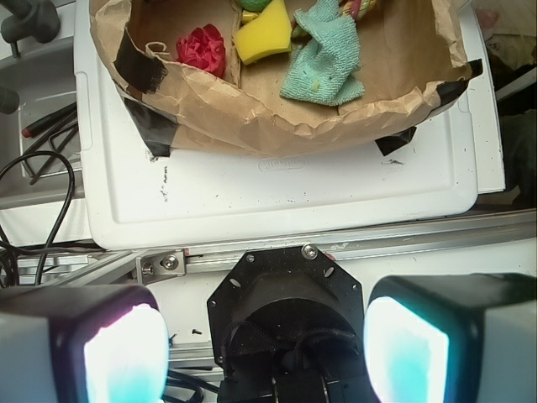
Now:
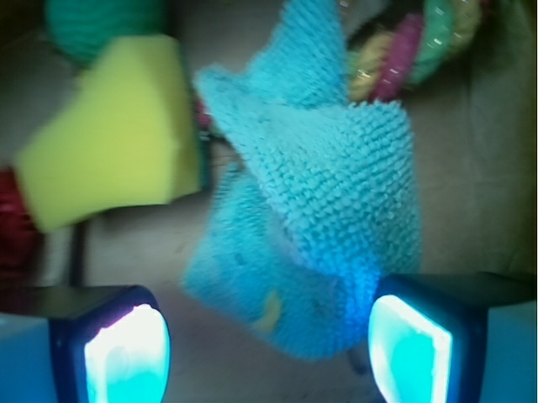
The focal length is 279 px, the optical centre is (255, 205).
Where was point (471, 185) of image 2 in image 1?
[382, 59]
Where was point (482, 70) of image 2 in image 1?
[387, 18]
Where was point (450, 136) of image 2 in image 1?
[375, 42]
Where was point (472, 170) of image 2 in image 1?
[383, 54]
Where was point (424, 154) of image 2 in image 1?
[364, 49]
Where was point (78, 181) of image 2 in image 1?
[257, 44]
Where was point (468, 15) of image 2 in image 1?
out of view
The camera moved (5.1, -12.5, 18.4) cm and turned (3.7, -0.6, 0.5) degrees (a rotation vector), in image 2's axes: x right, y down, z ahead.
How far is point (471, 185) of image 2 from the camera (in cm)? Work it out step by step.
In image 1: (382, 59)
Lens distortion: too large to triangulate
Depth ≈ 9.8 cm
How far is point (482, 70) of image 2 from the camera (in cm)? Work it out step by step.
In image 1: (387, 18)
Lens distortion: too large to triangulate
Depth ≈ 9.3 cm
